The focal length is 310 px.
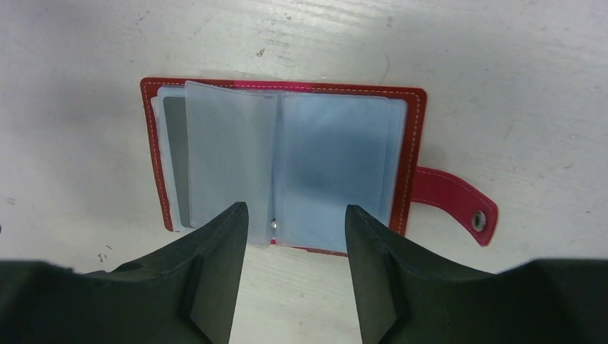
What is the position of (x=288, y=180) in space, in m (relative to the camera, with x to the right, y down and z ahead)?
(-0.008, 0.005, 0.182)

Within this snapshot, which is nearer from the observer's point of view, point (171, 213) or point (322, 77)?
point (322, 77)

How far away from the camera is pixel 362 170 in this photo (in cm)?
17.2

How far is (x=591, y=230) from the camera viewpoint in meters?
0.165

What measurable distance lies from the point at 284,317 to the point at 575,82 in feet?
0.739

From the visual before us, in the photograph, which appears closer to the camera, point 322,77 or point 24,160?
point 322,77

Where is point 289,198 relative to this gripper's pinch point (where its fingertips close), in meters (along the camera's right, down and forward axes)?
(-0.004, -0.002, 0.035)

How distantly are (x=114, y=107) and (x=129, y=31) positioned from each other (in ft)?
0.159

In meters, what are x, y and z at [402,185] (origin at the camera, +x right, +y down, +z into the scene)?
(0.056, 0.008, 0.171)

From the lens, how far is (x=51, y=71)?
19.4 centimetres

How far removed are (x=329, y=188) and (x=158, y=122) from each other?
0.111 meters

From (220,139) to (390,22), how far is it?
4.24 inches

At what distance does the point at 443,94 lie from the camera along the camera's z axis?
155 mm

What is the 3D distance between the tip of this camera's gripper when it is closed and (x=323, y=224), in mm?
42

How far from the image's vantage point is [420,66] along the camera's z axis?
15.2 centimetres

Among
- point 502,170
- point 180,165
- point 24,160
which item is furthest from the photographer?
point 24,160

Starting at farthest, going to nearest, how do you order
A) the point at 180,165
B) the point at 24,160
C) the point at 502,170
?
1. the point at 24,160
2. the point at 180,165
3. the point at 502,170

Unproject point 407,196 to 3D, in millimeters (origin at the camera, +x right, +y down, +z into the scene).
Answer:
(60, 14, 175)

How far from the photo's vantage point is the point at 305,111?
169 millimetres

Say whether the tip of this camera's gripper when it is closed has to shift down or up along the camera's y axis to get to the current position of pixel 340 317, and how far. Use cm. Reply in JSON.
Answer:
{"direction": "down", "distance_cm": 8.7}

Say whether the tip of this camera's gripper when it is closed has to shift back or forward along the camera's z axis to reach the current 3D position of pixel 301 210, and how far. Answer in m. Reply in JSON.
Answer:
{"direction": "forward", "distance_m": 0.036}

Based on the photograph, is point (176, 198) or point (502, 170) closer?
point (502, 170)

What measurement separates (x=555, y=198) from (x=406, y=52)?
0.111 m

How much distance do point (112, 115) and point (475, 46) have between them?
21.0 centimetres

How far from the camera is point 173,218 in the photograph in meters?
0.210

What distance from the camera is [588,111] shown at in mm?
145

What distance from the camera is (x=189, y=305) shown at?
7.1cm
